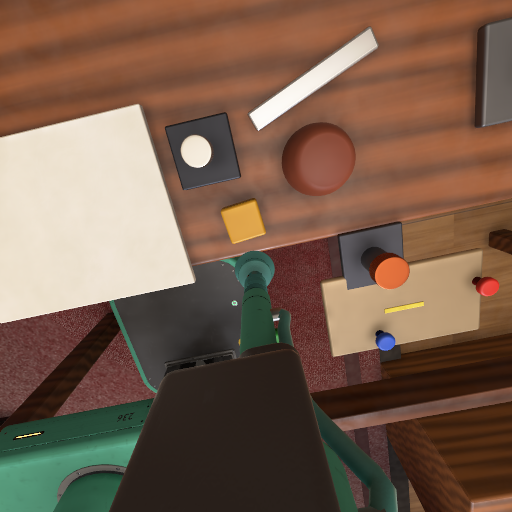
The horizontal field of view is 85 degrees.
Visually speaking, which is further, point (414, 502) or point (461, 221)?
point (414, 502)

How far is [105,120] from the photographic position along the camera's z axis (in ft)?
1.113

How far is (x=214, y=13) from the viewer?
0.318 m

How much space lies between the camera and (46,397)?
788 mm

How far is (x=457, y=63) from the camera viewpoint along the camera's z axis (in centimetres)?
33.8

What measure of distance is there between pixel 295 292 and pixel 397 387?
630 millimetres

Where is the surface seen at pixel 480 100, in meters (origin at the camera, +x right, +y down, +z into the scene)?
(0.274, -0.190, 0.342)

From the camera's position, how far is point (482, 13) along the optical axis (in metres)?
0.323

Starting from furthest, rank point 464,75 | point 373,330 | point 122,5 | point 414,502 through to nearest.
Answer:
1. point 414,502
2. point 373,330
3. point 464,75
4. point 122,5

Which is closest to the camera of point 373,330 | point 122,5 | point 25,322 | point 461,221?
point 122,5

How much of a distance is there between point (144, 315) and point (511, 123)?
1.030 metres

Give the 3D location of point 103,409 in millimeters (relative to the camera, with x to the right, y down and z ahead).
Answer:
(-263, 265, 483)

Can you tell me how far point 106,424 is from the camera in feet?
1.470

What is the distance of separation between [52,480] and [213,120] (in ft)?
1.938

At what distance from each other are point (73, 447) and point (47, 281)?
25.5 cm

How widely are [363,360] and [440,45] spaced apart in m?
1.304

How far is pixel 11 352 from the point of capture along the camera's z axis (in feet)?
4.259

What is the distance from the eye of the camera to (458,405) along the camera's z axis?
589 millimetres

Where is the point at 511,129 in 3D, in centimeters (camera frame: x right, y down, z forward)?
(33.1, -16.4, 36.3)

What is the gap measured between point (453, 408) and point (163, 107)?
0.773 metres

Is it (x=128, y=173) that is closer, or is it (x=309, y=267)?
(x=128, y=173)

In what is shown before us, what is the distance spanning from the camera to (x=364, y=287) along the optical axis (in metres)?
0.420
